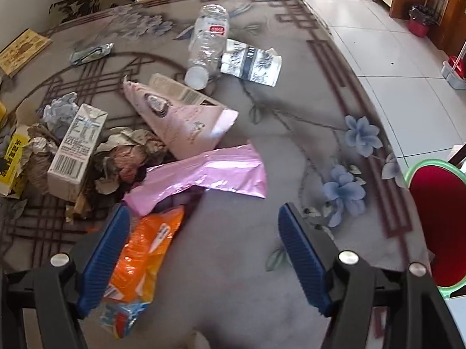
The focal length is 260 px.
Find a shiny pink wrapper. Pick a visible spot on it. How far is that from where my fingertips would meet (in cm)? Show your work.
Where the fingertips would meet: pixel (206, 211), depth ≈ 12.9 cm
Shiny pink wrapper: pixel (206, 179), depth ≈ 25.9 cm
Forward = object depth - fingertip depth = 25.9 - 12.9 = 13.0 cm
Right of the fingertips ≈ 0.2 cm
Down from the fingertips ≈ 0.3 cm
Straight-line distance = √(forward² + right² + down²) = √(13.0² + 0.2² + 0.3²) = 13.0 cm
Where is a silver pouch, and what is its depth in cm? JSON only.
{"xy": [251, 62], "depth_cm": 34.6}
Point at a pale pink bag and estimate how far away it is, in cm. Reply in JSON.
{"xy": [181, 120], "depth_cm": 28.7}
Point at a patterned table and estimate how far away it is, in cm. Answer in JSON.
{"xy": [248, 297], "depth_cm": 21.5}
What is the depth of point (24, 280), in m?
0.063
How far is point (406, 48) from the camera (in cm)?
149.9
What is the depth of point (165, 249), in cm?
22.9
